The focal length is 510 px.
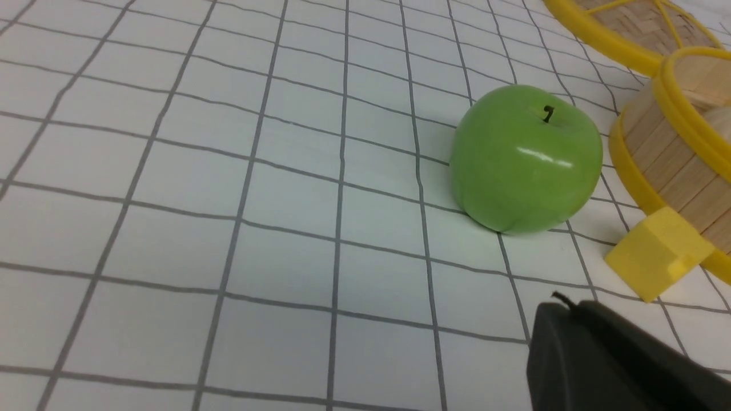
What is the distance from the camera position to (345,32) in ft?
1.258

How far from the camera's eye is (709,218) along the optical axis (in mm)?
315

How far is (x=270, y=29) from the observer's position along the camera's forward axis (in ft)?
1.167

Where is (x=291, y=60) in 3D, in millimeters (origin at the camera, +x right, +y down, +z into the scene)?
(-50, -100, 339)

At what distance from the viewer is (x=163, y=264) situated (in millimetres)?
213

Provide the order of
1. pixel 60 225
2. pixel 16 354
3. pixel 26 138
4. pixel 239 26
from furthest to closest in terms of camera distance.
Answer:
pixel 239 26 → pixel 26 138 → pixel 60 225 → pixel 16 354

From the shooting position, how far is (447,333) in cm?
23.2

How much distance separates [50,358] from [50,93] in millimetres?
146

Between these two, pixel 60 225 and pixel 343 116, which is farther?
pixel 343 116

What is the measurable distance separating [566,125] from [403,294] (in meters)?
0.117

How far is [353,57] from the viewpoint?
0.365 meters

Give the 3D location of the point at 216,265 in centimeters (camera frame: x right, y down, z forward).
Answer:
(-6.5, 2.3, 22.0)

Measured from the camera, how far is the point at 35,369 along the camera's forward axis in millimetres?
173

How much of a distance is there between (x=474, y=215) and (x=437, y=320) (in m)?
0.069

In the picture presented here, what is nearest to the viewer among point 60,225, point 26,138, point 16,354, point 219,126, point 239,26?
point 16,354

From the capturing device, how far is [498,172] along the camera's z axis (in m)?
0.251

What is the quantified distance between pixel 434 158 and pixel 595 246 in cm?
10.8

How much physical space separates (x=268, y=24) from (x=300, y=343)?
24.3 centimetres

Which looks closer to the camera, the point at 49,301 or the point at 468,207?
the point at 49,301

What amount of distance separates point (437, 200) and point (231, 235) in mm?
118

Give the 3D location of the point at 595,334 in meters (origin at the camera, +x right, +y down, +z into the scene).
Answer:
(0.044, 0.024, 0.100)

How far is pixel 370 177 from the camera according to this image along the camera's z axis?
11.27 inches

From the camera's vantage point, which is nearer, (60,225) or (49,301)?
(49,301)
